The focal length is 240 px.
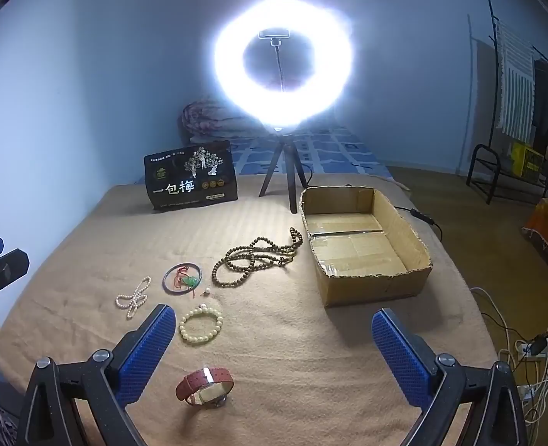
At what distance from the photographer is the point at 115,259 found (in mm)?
426

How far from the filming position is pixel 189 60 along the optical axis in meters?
1.214

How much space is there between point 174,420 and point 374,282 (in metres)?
0.297

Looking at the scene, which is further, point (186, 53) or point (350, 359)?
point (186, 53)

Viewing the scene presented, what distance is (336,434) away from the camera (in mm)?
167

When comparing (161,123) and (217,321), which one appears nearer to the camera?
(217,321)

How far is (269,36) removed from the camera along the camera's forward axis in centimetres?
38.4

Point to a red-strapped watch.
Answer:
(205, 388)

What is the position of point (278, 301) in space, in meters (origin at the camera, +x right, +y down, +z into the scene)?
(0.007, 0.113, 0.331)

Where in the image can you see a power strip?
(532, 348)

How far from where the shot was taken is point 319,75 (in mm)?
414

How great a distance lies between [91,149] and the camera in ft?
2.020

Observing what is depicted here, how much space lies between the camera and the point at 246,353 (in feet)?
0.861

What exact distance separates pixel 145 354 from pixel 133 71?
1.137 meters

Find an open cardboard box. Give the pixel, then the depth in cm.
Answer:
(366, 247), 41.2 cm

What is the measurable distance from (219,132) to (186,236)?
0.936 meters

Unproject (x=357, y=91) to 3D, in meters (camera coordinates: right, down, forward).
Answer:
(0.612, -0.980, 1.492)

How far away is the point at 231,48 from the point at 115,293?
545mm

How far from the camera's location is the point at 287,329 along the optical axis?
0.957ft

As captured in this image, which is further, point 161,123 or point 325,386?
point 161,123
